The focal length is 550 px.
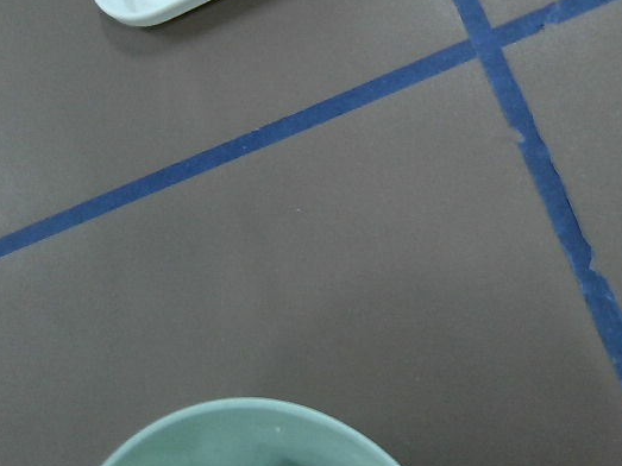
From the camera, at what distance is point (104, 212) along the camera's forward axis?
26.9 centimetres

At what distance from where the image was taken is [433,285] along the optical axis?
0.702ft

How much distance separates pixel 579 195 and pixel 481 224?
0.038 meters

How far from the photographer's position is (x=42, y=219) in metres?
0.279

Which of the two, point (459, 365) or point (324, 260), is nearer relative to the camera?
point (459, 365)

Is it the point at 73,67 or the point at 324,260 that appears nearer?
the point at 324,260

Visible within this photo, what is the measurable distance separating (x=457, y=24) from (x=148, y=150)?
15.3 centimetres

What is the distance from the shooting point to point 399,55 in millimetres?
242

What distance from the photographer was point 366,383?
0.699ft

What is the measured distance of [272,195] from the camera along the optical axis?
0.801 ft

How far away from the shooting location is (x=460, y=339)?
0.677ft

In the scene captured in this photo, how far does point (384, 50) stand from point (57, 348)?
0.662ft

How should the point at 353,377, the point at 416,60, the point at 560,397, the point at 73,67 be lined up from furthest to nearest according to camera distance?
the point at 73,67 > the point at 416,60 > the point at 353,377 > the point at 560,397

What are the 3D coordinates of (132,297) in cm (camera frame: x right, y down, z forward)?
(-8.1, 3.0, 25.3)

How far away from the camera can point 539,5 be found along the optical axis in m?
0.228

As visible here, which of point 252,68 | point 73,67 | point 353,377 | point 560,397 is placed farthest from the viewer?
point 73,67

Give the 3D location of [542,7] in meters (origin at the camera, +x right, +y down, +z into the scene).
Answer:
(0.097, -0.094, 0.228)

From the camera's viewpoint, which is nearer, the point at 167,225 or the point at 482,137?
the point at 482,137

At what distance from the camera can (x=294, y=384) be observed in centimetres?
22.1

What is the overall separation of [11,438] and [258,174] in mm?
166

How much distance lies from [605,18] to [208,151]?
0.178 metres

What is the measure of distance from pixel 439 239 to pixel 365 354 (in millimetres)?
55

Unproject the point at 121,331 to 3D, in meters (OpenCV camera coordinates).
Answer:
(-0.085, 0.044, 0.251)
